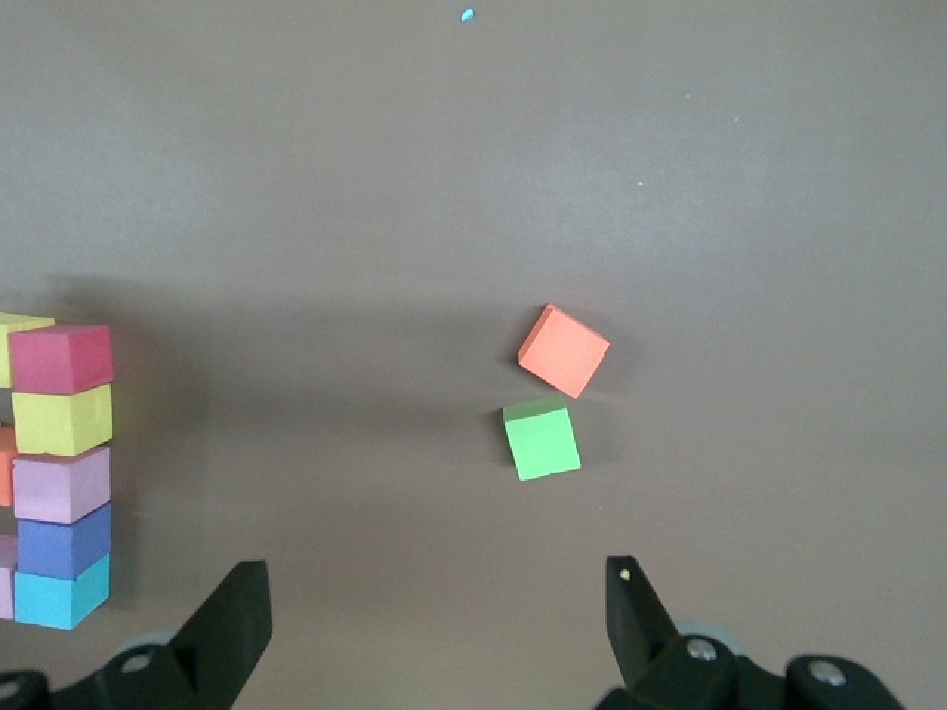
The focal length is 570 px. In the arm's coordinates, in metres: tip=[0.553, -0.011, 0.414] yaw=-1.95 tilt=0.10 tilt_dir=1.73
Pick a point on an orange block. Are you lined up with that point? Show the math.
Orange block: pixel (564, 351)
Where the gripper would land: (498, 346)
Gap right in the picture ≈ 0.061 m
Gap up in the picture ≈ 0.005 m
Picture right, in the arm's axes = (cos(yaw), sin(yaw)) = (cos(-1.95), sin(-1.95)) = (-0.370, -0.929)
Picture up, in the arm's axes = (-sin(yaw), cos(yaw)) = (0.929, -0.370)
Move = gap right × picture right + gap up × picture up = 0.061 × (-0.370, -0.929) + 0.005 × (0.929, -0.370) = (-0.018, -0.059) m
Goal = tip + move = (0.553, -0.011) + (-0.018, -0.059) = (0.535, -0.070) m
Length of the move = √((-0.018)² + (-0.059)²) = 0.062 m
Lined up (within 0.02 m)? 0.062 ≥ 0.02, so no
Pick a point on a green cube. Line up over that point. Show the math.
Green cube: pixel (537, 425)
Where the gripper would land: (498, 346)
Gap right in the picture ≈ 0.037 m
Gap up in the picture ≈ -0.064 m
Picture right, in the arm's axes = (cos(yaw), sin(yaw)) = (cos(-1.95), sin(-1.95)) = (-0.370, -0.929)
Picture up, in the arm's axes = (-sin(yaw), cos(yaw)) = (0.929, -0.370)
Move = gap right × picture right + gap up × picture up = 0.037 × (-0.370, -0.929) + (-0.064) × (0.929, -0.370) = (-0.073, -0.011) m
Goal = tip + move = (0.553, -0.011) + (-0.073, -0.011) = (0.480, -0.022) m
Length of the move = √((-0.073)² + (-0.011)²) = 0.074 m
Already lined up (within 0.02 m)? 0.074 ≥ 0.02, so no
